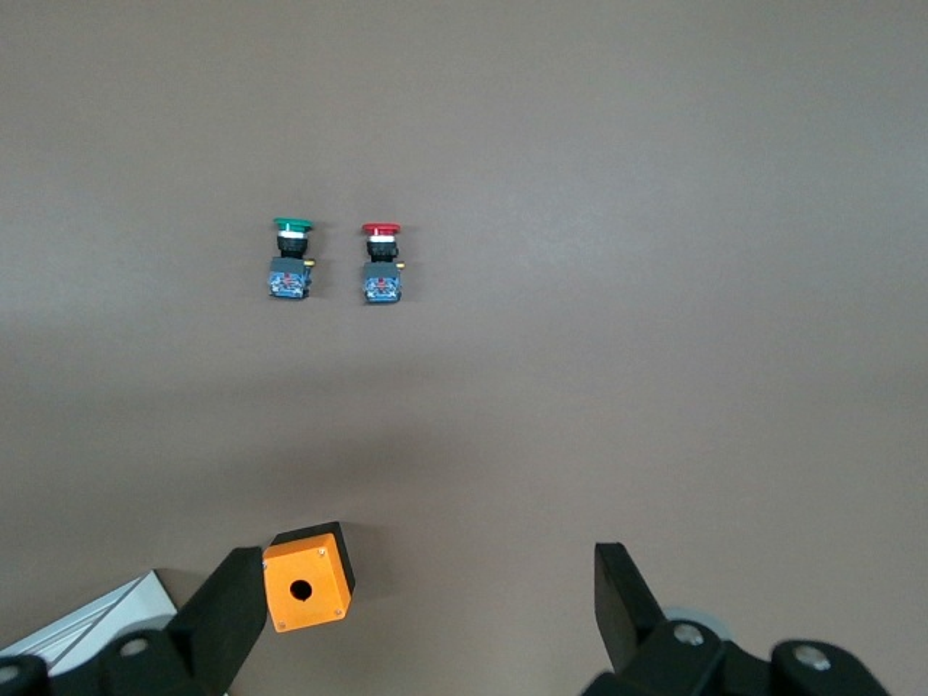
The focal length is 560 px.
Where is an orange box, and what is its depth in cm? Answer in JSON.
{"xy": [308, 566], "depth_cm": 55.3}
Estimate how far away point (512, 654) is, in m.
0.635
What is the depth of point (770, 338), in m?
0.599
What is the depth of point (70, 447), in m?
0.596
